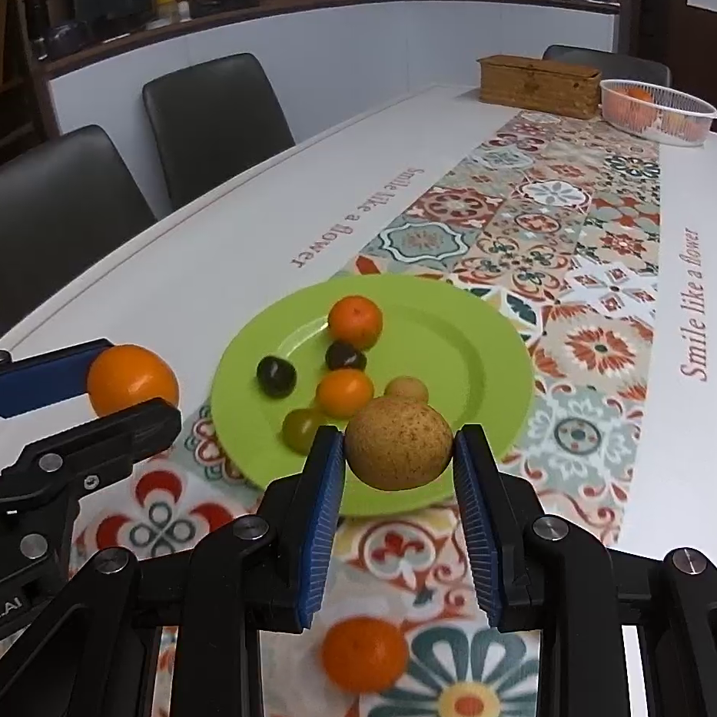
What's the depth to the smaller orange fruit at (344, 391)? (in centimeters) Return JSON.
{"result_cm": 29.1}
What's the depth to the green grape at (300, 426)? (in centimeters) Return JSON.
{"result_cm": 27.2}
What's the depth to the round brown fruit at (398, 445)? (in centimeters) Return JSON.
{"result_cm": 10.8}
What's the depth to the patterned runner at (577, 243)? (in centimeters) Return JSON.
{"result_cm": 47.5}
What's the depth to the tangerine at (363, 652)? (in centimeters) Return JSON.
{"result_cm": 16.3}
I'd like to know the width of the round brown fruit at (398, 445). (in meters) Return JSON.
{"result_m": 0.026}
